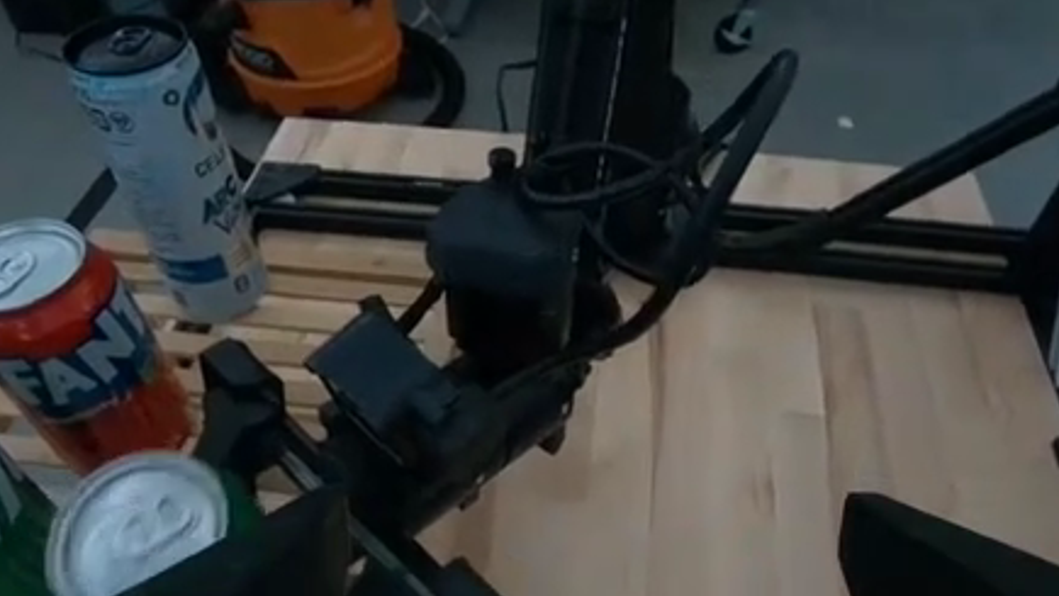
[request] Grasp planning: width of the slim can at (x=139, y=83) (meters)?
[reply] 0.053 meters
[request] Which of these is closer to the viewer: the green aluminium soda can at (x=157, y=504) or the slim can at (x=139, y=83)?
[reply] The green aluminium soda can
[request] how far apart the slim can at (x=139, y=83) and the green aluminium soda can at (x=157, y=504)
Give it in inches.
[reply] 8.4 inches
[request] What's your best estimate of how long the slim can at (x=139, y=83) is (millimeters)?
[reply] 157 millimeters
